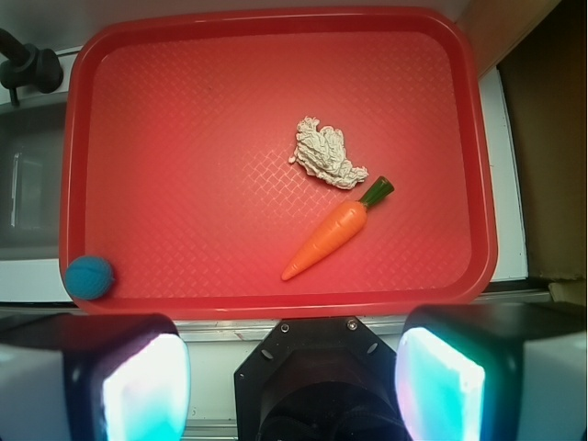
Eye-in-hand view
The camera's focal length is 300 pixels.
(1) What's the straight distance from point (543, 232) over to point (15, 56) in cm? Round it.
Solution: 54 cm
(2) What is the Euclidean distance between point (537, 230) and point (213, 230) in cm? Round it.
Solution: 31 cm
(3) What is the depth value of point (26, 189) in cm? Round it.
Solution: 31 cm
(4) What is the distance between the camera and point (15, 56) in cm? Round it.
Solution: 27 cm
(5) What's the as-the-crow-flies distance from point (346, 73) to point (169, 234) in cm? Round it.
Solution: 24 cm
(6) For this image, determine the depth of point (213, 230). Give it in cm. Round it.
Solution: 29 cm
